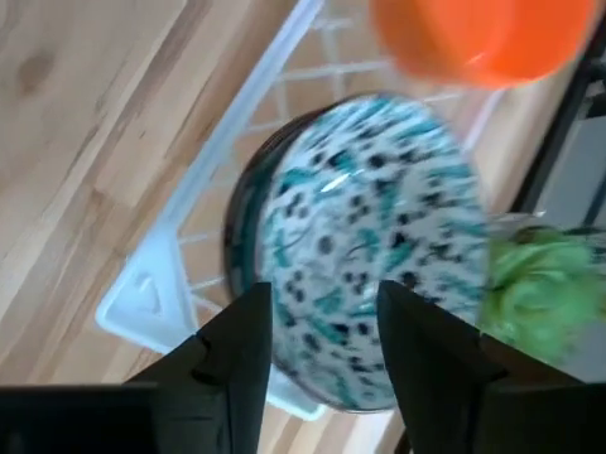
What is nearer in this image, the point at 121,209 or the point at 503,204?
the point at 121,209

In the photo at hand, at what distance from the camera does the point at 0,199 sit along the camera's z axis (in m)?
0.29

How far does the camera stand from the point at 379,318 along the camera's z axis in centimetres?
10.1

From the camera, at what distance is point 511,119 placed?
485 mm

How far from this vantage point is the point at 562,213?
1.693 ft

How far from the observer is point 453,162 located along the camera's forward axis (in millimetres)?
180

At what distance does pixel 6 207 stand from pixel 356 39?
33.7 cm

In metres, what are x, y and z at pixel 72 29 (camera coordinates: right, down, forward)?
(-0.176, -0.151, 0.304)

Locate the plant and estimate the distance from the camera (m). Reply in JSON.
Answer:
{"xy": [542, 284], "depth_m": 0.297}

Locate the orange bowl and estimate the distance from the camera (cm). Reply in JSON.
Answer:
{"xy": [482, 38], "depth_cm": 23.5}

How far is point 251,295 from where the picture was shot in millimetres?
94

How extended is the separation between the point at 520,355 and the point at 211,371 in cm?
5.0

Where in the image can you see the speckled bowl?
(371,221)

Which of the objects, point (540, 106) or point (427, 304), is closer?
point (427, 304)

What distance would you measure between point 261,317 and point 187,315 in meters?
0.14

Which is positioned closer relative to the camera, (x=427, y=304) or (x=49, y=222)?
(x=427, y=304)

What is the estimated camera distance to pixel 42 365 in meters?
0.32

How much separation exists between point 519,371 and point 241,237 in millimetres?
110

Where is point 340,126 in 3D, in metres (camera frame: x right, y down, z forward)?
(0.014, -0.039, 0.160)

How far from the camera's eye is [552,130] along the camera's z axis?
505mm
